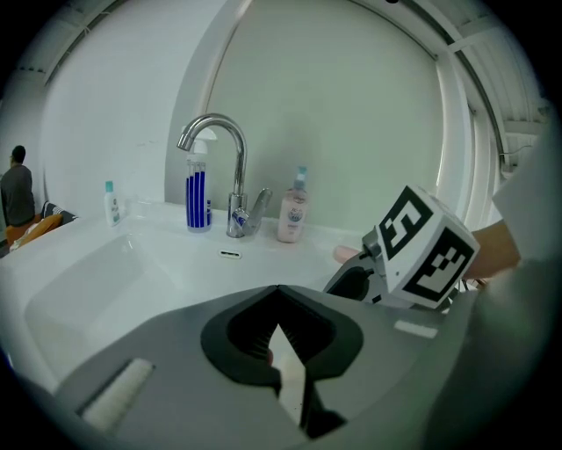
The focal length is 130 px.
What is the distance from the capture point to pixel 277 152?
1.617 feet

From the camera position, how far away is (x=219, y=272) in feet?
0.946

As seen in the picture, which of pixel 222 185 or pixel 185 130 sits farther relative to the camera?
pixel 222 185

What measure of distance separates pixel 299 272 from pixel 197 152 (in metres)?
0.362

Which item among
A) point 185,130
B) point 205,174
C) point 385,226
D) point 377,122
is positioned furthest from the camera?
point 377,122

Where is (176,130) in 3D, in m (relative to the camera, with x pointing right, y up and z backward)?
(-0.333, 0.304, -0.315)

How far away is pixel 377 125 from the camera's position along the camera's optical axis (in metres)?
0.475

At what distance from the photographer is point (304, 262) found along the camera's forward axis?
1.019 feet

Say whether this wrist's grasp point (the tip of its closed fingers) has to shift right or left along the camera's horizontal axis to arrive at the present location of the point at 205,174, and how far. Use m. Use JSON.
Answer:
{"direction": "left", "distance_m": 0.168}

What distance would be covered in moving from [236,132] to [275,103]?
370 millimetres

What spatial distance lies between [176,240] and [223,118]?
280 mm

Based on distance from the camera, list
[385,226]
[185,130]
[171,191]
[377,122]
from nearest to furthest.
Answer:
[385,226] < [185,130] < [171,191] < [377,122]

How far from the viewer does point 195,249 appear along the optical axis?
0.902 ft

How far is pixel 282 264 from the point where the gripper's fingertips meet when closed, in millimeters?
201

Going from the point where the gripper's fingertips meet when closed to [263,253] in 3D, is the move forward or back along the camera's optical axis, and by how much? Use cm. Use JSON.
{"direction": "forward", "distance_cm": 18.8}

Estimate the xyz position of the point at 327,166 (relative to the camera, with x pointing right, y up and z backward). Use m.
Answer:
(0.207, 0.245, -0.527)

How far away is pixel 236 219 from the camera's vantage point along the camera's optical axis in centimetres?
27.9

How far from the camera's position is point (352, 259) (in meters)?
0.176

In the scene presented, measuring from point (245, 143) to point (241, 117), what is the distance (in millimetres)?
321

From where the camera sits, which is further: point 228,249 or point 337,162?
point 337,162

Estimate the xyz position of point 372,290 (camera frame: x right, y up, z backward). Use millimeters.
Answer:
(98, -71, -114)

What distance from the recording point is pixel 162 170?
320 millimetres

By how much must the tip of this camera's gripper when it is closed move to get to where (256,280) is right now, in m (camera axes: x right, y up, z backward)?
(-0.061, -0.085, -0.192)

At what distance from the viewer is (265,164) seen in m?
0.504

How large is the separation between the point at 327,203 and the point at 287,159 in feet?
0.857

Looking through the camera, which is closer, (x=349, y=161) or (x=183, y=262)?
(x=183, y=262)

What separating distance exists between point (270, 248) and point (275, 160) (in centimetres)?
36.7
